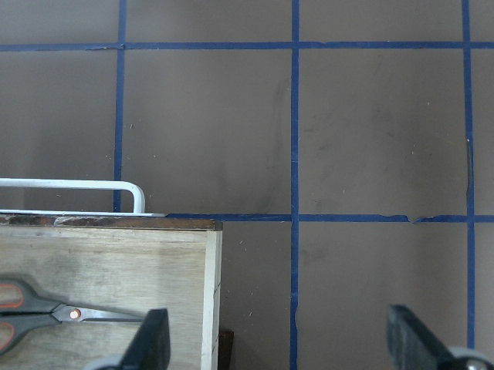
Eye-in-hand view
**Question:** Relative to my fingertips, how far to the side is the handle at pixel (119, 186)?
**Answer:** 137 millimeters to the left.

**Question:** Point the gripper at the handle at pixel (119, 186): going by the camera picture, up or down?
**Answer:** Up.

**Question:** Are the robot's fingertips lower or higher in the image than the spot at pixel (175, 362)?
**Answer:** Higher.

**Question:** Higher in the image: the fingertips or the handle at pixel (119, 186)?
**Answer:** The handle at pixel (119, 186).

